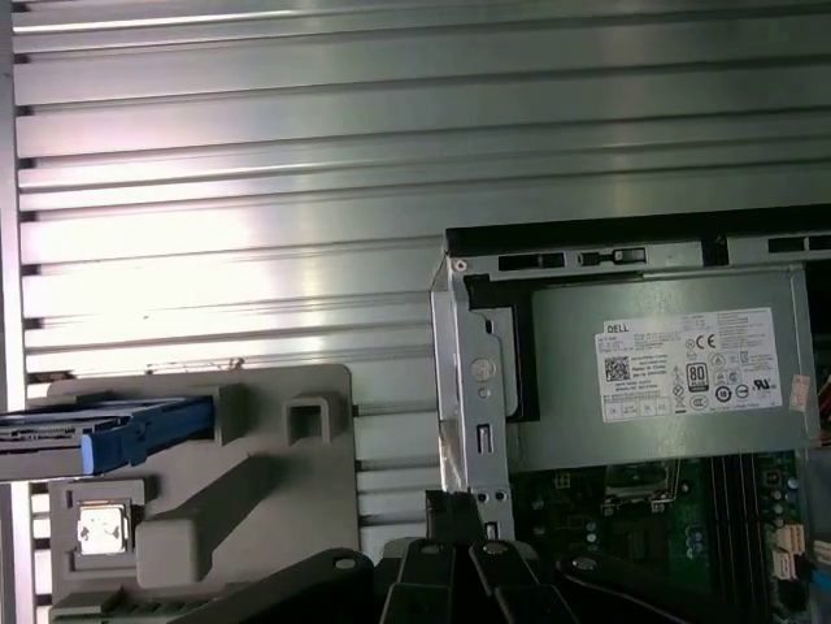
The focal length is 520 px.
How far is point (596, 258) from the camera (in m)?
0.21
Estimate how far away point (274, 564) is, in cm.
35.8
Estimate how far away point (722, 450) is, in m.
0.21
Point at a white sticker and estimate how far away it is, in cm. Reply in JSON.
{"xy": [703, 363], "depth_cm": 21.6}
